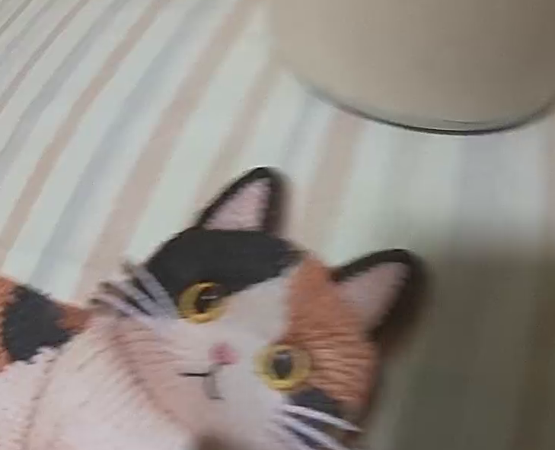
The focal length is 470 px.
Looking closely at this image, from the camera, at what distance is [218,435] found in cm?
14.6

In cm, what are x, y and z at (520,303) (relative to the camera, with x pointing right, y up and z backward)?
(9.1, -2.5, -15.5)

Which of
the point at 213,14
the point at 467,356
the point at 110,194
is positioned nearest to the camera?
the point at 467,356

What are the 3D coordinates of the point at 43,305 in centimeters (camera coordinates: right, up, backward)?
(-10.3, -3.0, -18.3)

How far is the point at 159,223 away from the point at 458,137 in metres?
0.136

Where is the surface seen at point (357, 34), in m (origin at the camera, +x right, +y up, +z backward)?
(0.029, 0.075, -0.168)

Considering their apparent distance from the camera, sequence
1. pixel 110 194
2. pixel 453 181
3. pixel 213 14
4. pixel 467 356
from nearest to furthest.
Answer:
pixel 467 356 → pixel 453 181 → pixel 110 194 → pixel 213 14

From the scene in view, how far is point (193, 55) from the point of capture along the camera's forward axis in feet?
0.819

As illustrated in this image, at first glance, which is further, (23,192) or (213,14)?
(213,14)

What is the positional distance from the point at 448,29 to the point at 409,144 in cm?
6.0

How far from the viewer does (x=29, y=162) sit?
0.756 feet

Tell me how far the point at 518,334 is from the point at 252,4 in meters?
0.237

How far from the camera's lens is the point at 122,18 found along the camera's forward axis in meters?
0.288

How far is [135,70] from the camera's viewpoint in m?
0.252

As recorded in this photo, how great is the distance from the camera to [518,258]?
16.4cm

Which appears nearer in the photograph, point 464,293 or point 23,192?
point 464,293

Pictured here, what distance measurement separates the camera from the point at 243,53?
243mm

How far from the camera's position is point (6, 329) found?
18.1 cm

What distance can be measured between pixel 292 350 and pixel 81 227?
113 millimetres

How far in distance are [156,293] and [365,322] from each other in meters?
0.081

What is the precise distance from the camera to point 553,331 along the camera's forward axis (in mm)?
148

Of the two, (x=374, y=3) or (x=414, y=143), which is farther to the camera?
(x=414, y=143)

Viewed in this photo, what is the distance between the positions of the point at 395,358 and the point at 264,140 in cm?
11.1
